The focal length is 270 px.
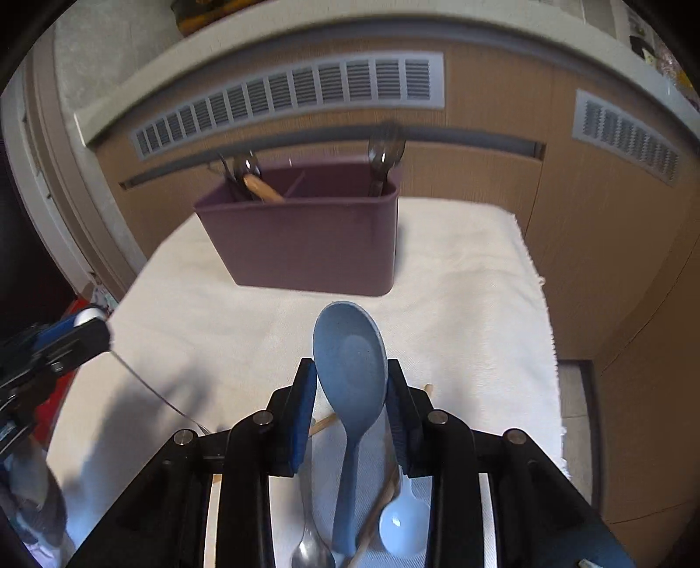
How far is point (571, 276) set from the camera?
0.384 metres

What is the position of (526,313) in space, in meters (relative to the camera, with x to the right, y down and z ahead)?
(0.164, 0.015, 0.207)

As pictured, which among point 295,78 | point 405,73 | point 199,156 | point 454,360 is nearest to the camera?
point 454,360

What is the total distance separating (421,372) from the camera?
191mm

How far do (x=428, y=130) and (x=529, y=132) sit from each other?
144mm

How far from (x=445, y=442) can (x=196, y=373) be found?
225mm

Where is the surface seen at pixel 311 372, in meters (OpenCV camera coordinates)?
(-0.015, 0.031, 0.105)

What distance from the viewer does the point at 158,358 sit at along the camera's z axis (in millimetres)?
227

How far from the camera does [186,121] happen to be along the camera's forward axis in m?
0.328

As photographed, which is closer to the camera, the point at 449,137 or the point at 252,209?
the point at 252,209

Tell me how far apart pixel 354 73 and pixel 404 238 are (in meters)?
0.229

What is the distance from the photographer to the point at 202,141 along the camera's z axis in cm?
35.6

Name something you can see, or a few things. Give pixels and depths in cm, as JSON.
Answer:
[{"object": "purple caddy", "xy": [306, 244], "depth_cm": 21.6}, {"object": "table", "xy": [473, 279], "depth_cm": 24.2}]

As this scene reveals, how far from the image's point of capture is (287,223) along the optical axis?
0.662 feet

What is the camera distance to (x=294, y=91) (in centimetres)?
28.4

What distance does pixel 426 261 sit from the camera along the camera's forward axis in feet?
0.898

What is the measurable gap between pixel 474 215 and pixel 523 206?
0.349ft

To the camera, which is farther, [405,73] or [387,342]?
[405,73]
